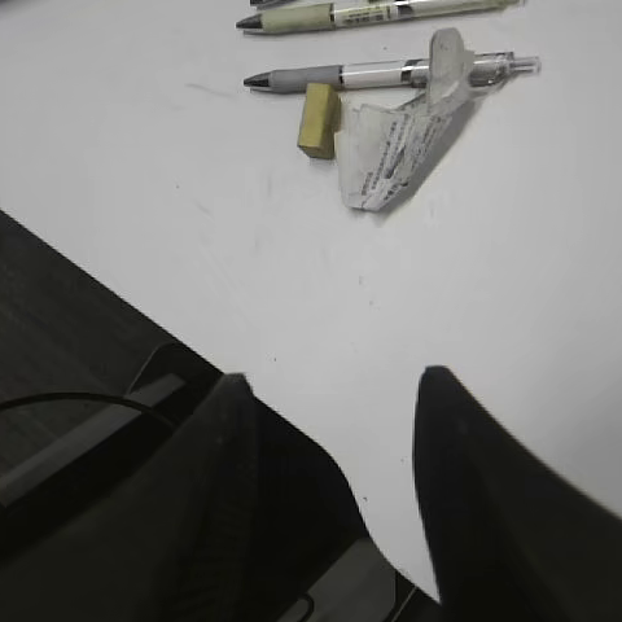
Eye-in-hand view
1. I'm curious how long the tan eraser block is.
It measures roughly 0.034 meters.
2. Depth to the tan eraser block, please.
The camera is 0.298 meters from the tan eraser block.
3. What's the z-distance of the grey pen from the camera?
0.312 meters from the camera.
